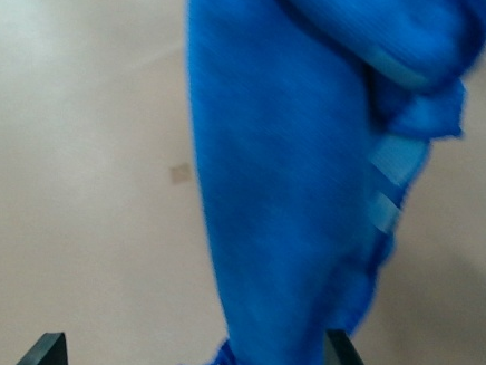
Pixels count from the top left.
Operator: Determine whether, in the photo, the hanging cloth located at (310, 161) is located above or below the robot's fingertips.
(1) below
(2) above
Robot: 2
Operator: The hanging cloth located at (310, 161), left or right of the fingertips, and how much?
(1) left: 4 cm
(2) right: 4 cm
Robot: 2
